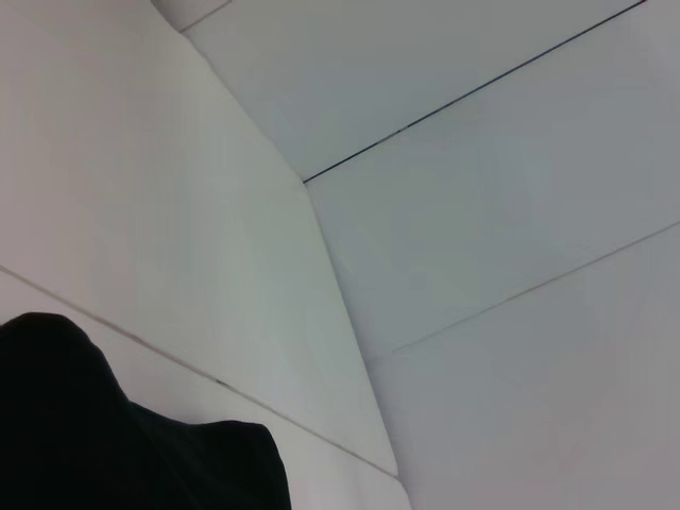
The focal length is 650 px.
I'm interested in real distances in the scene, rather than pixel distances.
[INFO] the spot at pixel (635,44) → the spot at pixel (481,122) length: 27cm
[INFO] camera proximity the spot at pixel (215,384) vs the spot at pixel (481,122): the spot at pixel (215,384)
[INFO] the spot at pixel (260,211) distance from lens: 89cm
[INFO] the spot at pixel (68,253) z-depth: 43cm
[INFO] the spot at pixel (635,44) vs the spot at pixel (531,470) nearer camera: the spot at pixel (531,470)
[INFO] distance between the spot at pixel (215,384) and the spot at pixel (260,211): 39cm
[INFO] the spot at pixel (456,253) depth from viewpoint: 104cm
